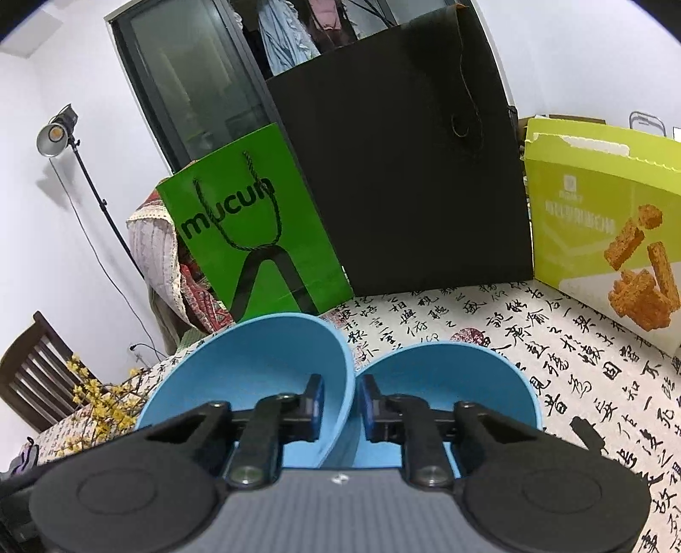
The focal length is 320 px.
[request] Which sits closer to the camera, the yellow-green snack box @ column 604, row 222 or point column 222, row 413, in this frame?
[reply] Point column 222, row 413 is closest.
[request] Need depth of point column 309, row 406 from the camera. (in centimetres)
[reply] Maybe 10.1 cm.
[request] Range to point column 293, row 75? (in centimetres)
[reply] Maybe 30.1 cm.
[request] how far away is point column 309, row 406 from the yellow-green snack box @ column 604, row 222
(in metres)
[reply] Somewhere around 0.302 m.
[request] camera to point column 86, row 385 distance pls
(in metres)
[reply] 0.387 m.
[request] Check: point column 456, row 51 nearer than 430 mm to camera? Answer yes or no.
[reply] Yes
